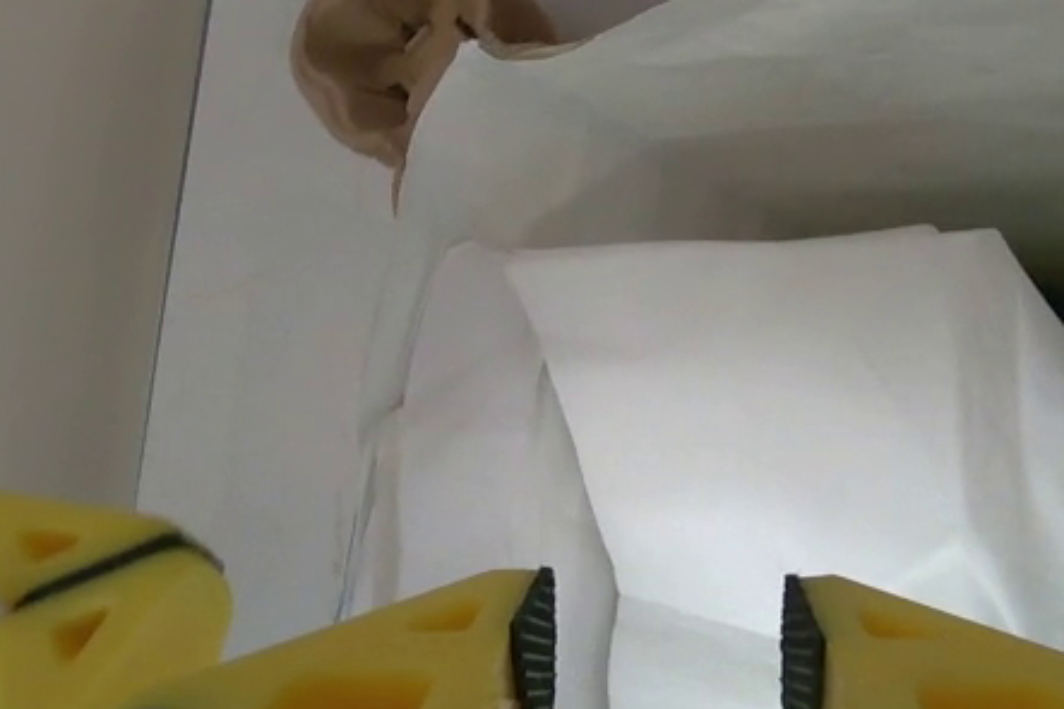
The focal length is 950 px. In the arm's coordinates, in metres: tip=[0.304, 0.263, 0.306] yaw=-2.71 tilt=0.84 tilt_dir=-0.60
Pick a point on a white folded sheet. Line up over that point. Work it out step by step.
White folded sheet: at (829, 376)
Spot straight below the gripper: (922, 564)
Gap right in the image: about -0.011 m
Gap up in the image: about 0.034 m
Image right, in the arm's axes = (cos(yaw), sin(yaw)) = (cos(-2.71), sin(-2.71)) = (-0.908, -0.418)
Image up, in the arm's axes = (-sin(yaw), cos(yaw)) = (0.418, -0.908)
Move = gap right * image right + gap up * image up = -0.011 * (-0.908, -0.418) + 0.034 * (0.418, -0.908) = (0.024, -0.026) m
Goal = tip + move = (0.304, 0.263) + (0.024, -0.026) = (0.328, 0.237) m
Length of the move = sqrt(0.024^2 + (-0.026)^2) = 0.035 m
Lined up before moving (within 0.02 m)? 0.035 >= 0.02, so no
